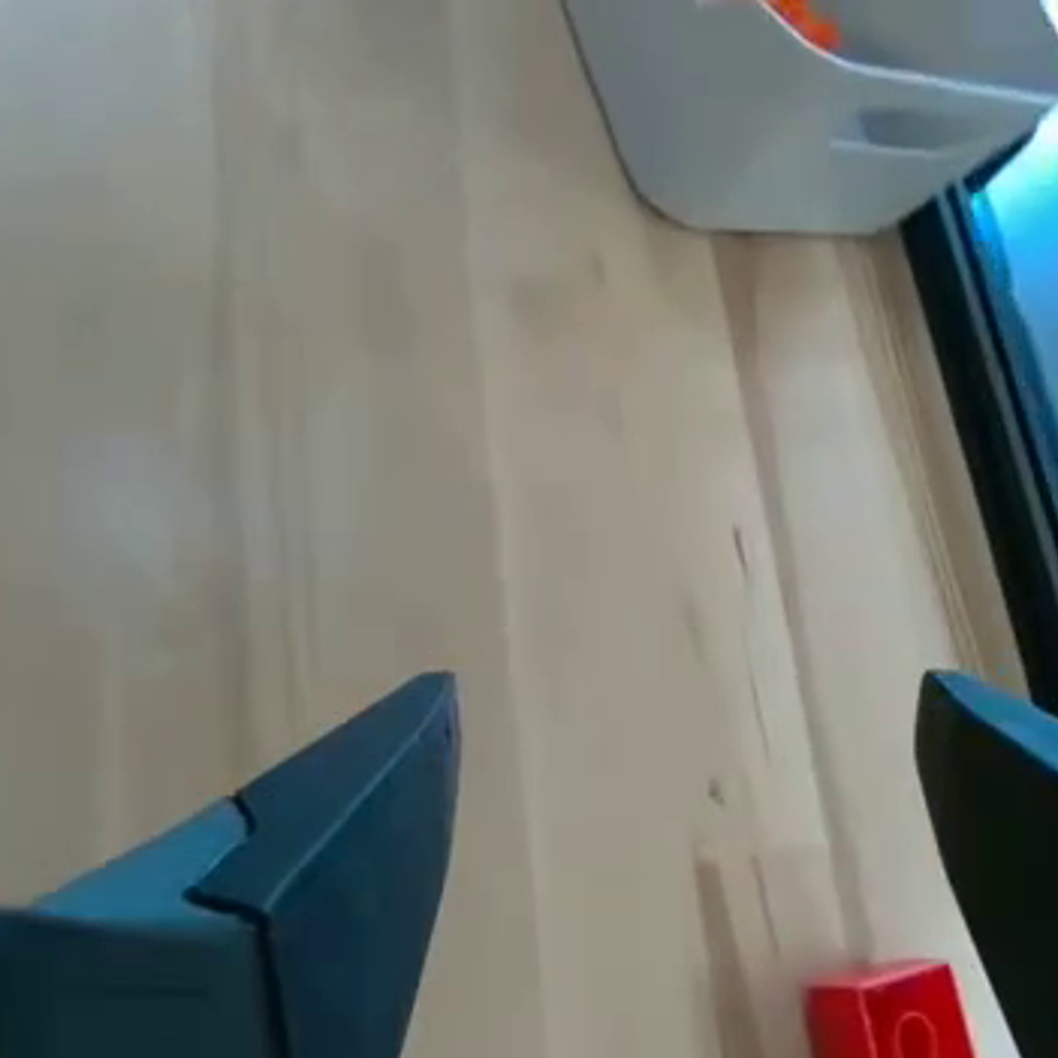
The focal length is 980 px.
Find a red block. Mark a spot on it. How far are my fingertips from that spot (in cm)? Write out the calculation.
Where the fingertips would meet: at (702, 713), depth ≈ 10.9 cm
Red block: at (884, 1011), depth ≈ 23.1 cm
Forward = object depth − fingertip depth = 23.1 − 10.9 = 12.2 cm
Right of the fingertips ≈ 5.5 cm
Down from the fingertips ≈ 9.2 cm
Straight-line distance = √(forward² + right² + down²) = √(12.2² + 5.5² + 9.2²) = 16.2 cm
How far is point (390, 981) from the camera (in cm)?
8.2
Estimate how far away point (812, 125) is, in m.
0.288
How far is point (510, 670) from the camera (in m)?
0.241
